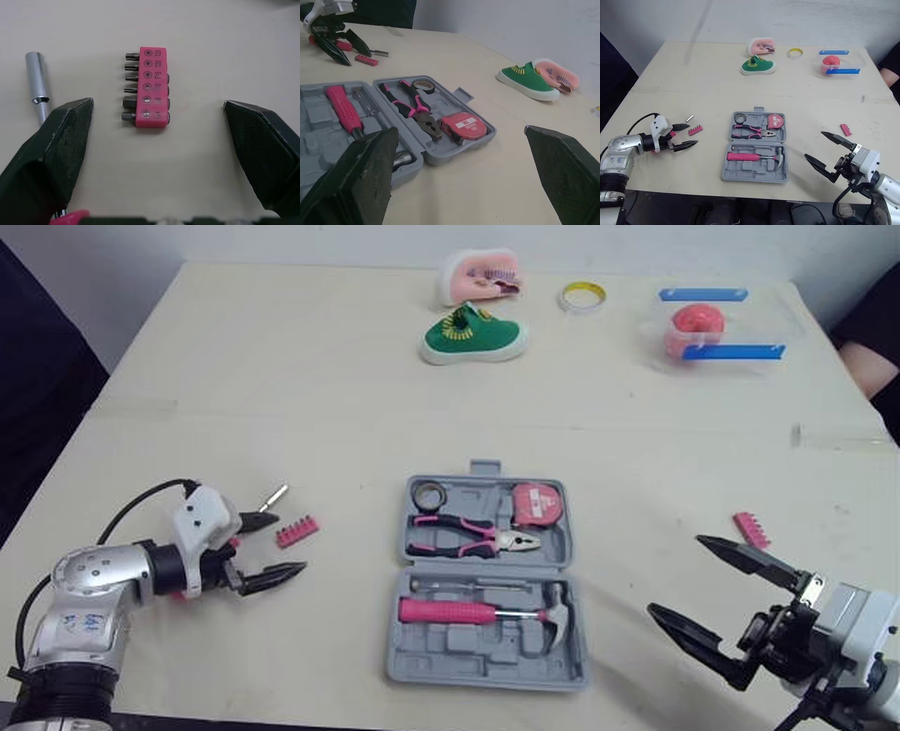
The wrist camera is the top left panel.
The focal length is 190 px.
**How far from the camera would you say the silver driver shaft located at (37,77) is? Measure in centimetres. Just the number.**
10.8

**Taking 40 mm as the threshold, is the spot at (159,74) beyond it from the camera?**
Yes.

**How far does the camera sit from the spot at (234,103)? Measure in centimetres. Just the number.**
9.4

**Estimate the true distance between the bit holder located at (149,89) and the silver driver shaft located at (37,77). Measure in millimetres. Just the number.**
69

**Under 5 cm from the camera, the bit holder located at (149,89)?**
No.

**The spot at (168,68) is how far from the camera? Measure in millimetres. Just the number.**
115

